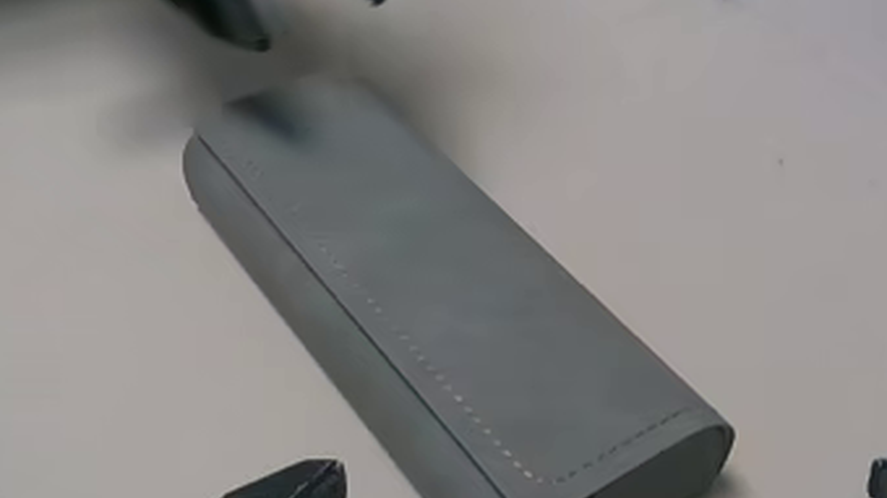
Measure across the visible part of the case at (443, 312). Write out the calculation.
True size ≈ 5.6 cm
Endpoints: (342, 393), (534, 241)
Size in the image = sqrt((534 - 342)^2 + (393 - 241)^2) = 245 px
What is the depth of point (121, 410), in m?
0.229
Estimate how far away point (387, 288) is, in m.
0.228
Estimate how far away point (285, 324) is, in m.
0.251
